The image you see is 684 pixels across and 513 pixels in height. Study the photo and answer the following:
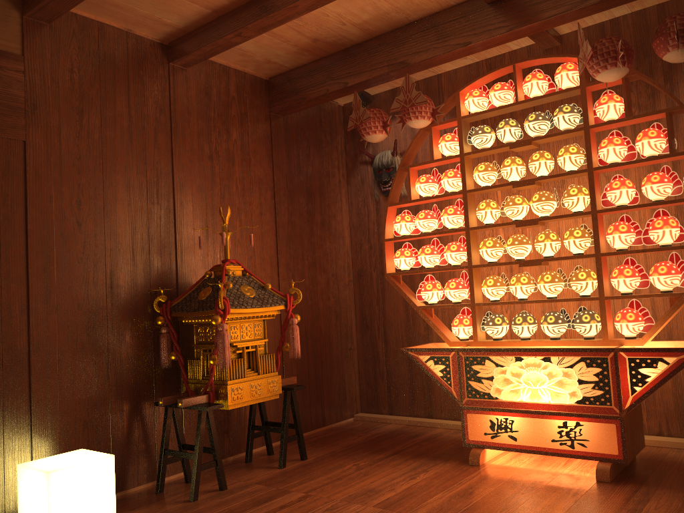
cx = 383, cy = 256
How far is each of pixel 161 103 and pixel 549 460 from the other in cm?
298

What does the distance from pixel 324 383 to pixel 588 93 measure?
2.67m

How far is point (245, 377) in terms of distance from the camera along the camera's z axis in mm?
3173

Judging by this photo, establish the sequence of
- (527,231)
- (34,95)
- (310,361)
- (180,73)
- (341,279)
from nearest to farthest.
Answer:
(34,95), (180,73), (527,231), (310,361), (341,279)

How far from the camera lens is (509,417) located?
314 centimetres

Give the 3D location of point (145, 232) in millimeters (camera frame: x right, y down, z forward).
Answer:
(-1334, -137, 3309)

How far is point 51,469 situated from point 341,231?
8.92ft

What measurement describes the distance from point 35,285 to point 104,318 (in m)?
0.38

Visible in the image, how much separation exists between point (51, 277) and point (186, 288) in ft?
2.50

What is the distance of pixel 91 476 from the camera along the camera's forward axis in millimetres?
2510

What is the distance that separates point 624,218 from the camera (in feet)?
10.0

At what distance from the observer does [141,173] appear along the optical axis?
333cm

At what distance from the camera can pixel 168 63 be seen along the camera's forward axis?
3535mm

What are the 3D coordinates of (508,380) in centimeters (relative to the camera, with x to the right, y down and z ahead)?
(67, 66, 314)

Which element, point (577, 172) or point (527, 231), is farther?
point (527, 231)

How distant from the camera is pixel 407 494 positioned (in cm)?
278

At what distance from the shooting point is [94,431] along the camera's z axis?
2.98 metres

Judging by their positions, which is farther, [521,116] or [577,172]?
[521,116]

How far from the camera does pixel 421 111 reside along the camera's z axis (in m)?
3.34

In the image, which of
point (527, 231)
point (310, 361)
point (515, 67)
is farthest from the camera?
point (310, 361)

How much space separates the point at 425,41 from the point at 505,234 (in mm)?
1367

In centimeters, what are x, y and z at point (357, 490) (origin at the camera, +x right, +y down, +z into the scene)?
(-13, 114, 288)

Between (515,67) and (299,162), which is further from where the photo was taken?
(299,162)
